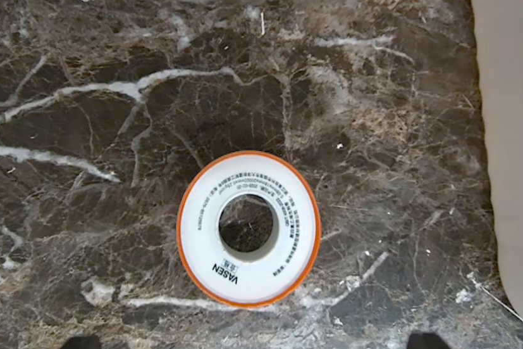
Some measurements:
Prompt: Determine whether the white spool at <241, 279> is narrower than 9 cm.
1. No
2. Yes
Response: 2.

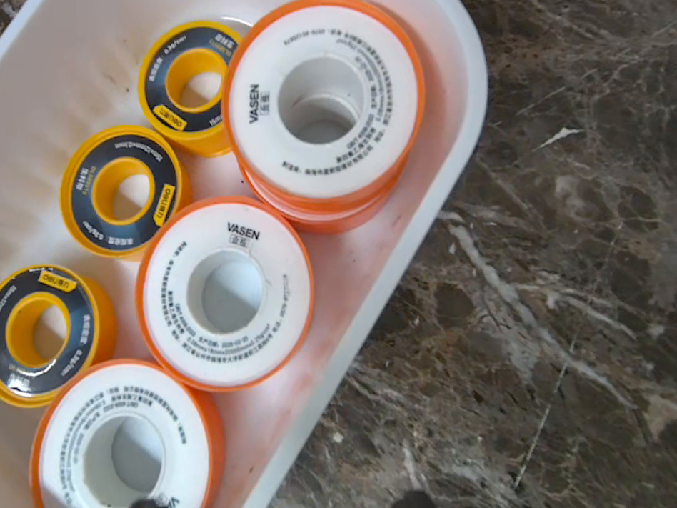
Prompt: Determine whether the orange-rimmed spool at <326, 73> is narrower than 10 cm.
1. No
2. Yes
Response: 2.

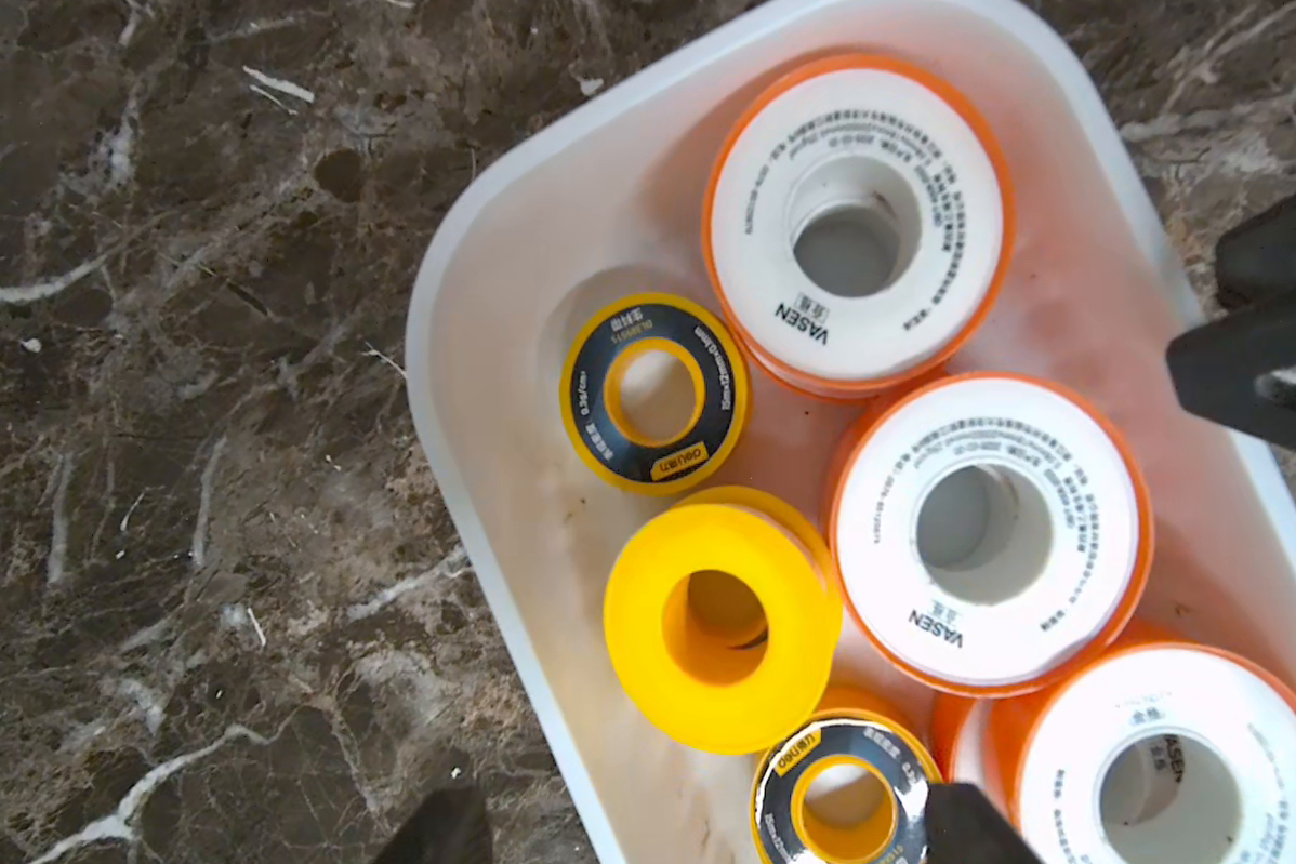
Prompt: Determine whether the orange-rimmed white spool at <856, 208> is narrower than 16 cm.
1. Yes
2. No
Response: 1.

